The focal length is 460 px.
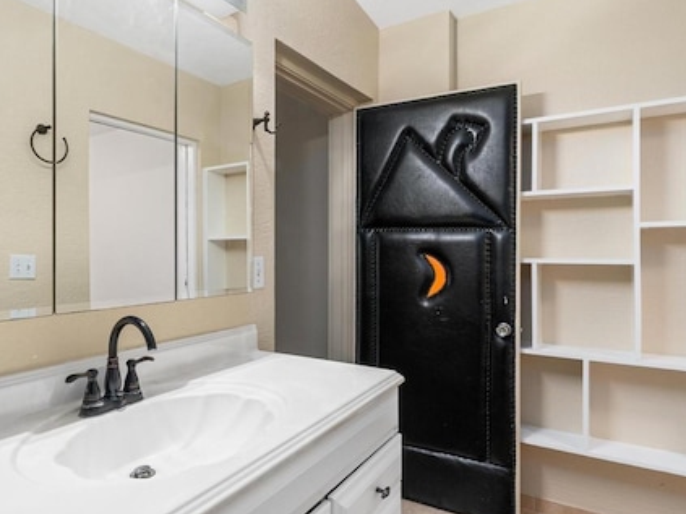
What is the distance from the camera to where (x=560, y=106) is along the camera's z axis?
7.36 feet

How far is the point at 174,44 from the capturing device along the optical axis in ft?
4.12

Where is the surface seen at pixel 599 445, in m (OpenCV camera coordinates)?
(1.10, 0.82, 2.12)

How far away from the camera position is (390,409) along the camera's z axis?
125 centimetres

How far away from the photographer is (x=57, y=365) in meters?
0.96

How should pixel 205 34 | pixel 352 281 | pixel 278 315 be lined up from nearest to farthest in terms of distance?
pixel 205 34, pixel 352 281, pixel 278 315

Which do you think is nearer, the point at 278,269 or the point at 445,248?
the point at 445,248

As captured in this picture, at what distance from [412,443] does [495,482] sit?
375mm

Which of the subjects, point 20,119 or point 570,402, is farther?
point 570,402

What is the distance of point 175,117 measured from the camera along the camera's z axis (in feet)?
4.17

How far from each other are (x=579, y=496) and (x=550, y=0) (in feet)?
7.58

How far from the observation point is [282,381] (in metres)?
1.16

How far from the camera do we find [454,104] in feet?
7.02

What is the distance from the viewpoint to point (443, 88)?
2358mm

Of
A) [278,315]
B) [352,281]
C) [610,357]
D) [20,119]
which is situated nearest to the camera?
[20,119]

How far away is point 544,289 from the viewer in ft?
7.48

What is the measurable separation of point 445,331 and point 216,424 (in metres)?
1.32

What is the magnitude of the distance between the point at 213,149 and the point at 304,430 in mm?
907

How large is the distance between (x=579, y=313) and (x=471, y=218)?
26.5 inches

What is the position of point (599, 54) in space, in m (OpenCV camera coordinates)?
(1.14, -0.91, 2.19)

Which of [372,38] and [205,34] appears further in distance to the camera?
[372,38]

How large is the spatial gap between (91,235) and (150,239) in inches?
6.9

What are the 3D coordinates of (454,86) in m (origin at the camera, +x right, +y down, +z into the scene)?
(0.57, -0.88, 2.44)
